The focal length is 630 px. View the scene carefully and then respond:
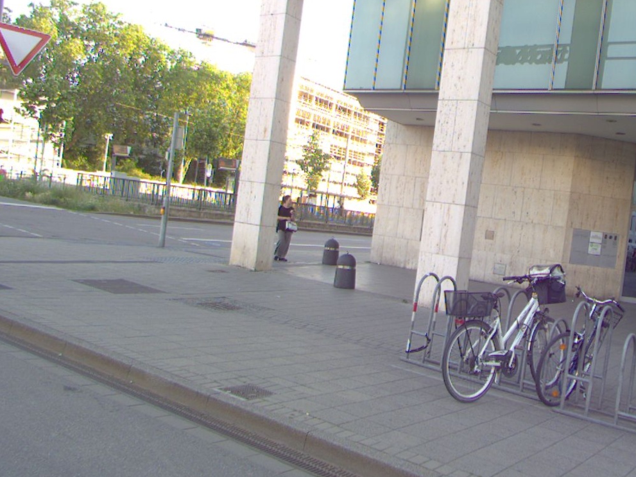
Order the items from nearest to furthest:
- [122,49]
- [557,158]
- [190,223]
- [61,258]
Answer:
[61,258], [557,158], [190,223], [122,49]

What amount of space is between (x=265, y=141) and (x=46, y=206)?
17046 mm

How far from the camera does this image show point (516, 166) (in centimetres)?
1683

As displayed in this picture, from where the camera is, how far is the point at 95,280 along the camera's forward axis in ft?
36.1

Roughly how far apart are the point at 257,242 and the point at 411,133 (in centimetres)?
677

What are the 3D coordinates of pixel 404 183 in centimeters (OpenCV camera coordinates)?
(264, -161, 1898)

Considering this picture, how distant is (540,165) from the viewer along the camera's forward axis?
16375 millimetres

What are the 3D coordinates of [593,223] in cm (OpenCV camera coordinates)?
(728, -39, 1582)

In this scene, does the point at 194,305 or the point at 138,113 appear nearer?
the point at 194,305

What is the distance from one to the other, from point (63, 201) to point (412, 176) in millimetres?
16497

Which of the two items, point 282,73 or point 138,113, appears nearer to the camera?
point 282,73

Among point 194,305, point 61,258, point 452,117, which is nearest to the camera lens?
point 194,305

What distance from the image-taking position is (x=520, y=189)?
1671cm

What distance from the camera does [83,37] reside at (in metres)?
83.0

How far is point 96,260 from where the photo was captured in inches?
527

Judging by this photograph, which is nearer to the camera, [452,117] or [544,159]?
[452,117]

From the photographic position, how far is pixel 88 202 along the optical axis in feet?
95.6

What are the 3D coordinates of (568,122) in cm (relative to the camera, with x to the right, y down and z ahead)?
(593, -268, 1431)

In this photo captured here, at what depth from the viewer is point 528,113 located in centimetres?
1419

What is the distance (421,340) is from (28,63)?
7.59 m

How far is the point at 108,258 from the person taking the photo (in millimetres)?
14096

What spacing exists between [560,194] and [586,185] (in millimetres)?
723

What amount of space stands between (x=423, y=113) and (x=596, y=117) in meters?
4.70
